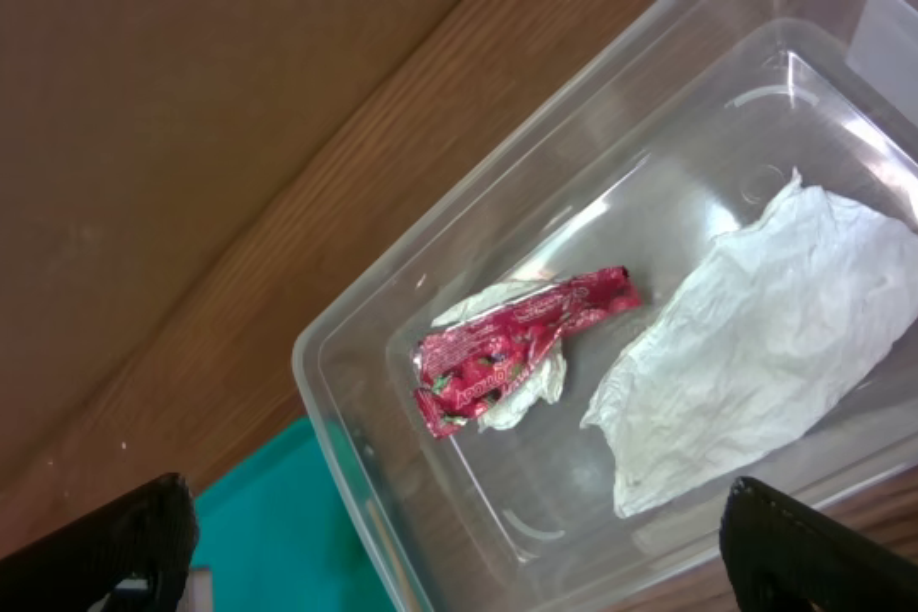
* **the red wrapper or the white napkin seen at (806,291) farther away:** the red wrapper
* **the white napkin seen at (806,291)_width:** 9 cm
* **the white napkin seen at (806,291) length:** 18 cm
